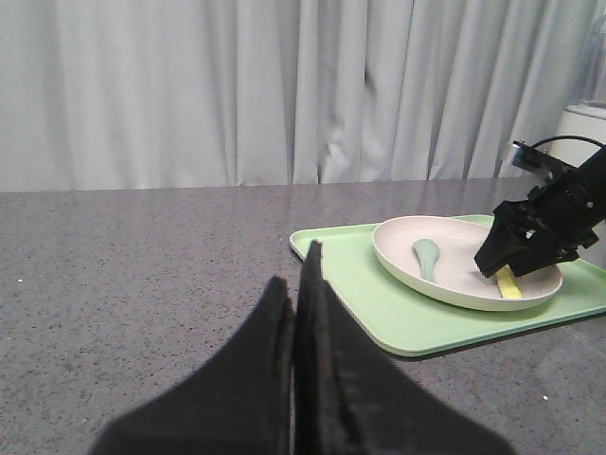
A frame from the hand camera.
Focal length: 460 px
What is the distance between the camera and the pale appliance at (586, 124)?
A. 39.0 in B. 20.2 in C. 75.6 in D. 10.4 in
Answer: A
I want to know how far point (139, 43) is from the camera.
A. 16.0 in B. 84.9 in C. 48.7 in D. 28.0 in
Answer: D
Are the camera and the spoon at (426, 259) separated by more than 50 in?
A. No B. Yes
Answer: A
